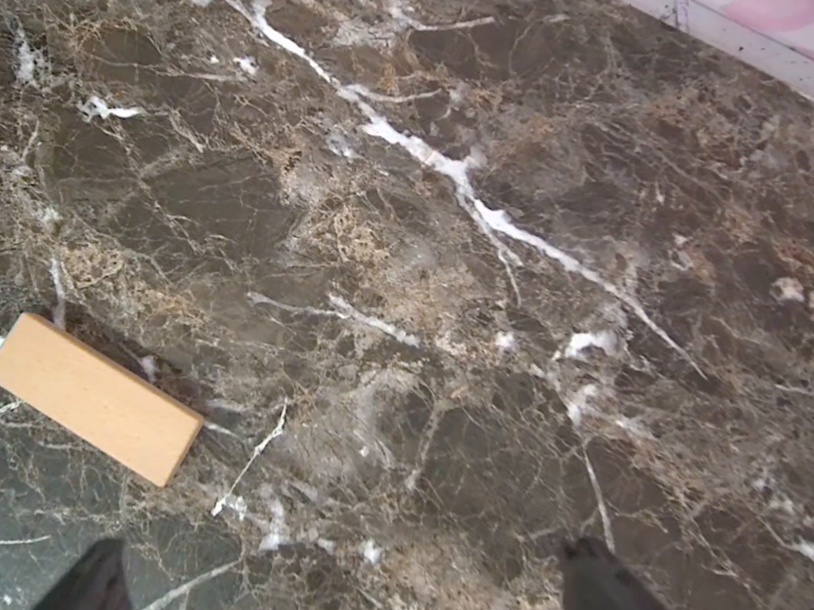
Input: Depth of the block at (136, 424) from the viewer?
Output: The block at (136, 424) is at a depth of 24.7 cm.
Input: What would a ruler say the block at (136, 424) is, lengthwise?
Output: The estimate for the length of the block at (136, 424) is 8.9 cm.
